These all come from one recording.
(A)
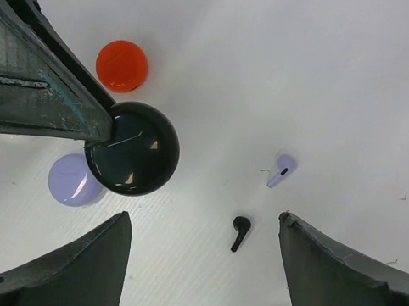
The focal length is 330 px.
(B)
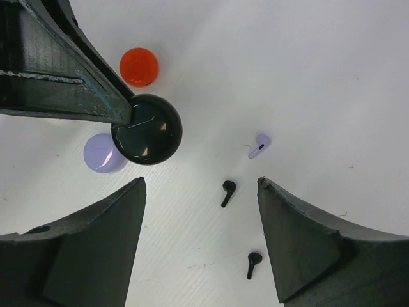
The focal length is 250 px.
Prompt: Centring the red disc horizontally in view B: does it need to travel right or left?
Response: right

